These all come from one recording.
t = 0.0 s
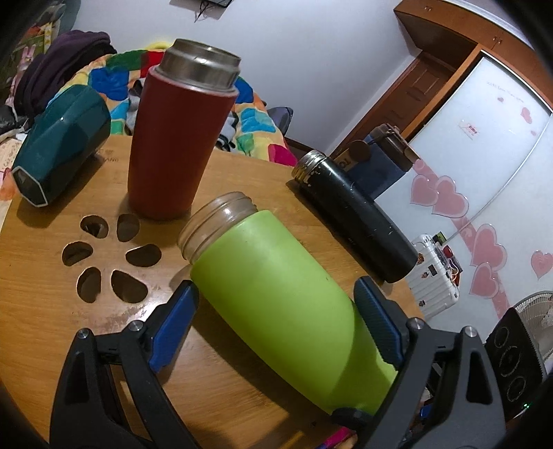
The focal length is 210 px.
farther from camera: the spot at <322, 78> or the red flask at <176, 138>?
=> the spot at <322, 78>
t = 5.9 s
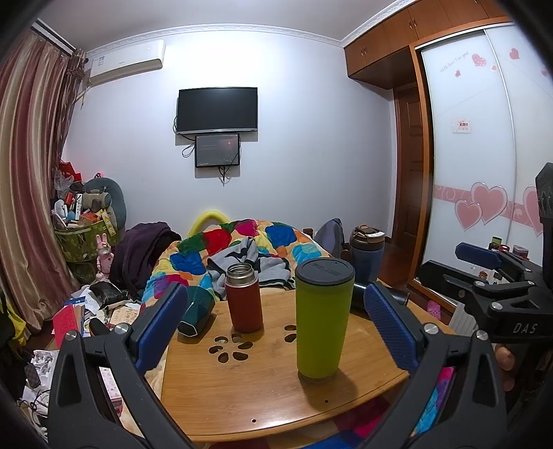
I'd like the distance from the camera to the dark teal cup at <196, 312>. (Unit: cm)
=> about 34.9 centimetres
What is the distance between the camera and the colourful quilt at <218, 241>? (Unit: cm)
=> about 98.6 centimetres
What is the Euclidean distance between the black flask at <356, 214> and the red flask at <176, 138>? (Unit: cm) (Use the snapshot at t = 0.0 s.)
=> about 22.2 centimetres
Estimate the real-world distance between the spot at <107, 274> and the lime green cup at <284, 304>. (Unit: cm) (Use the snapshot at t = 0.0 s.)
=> about 11.4 centimetres
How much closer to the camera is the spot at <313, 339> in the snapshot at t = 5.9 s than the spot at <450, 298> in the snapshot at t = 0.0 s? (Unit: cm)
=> 41.7 centimetres
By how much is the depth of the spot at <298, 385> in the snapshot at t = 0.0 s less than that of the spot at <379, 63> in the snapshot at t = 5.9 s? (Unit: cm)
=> 138.8 centimetres
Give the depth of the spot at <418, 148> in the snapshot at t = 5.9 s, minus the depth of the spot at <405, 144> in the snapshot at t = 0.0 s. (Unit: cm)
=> 172.1 centimetres
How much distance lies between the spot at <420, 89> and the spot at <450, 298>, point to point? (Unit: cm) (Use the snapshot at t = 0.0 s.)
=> about 220.2 centimetres
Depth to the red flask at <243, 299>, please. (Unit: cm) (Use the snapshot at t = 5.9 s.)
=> about 34.0 centimetres
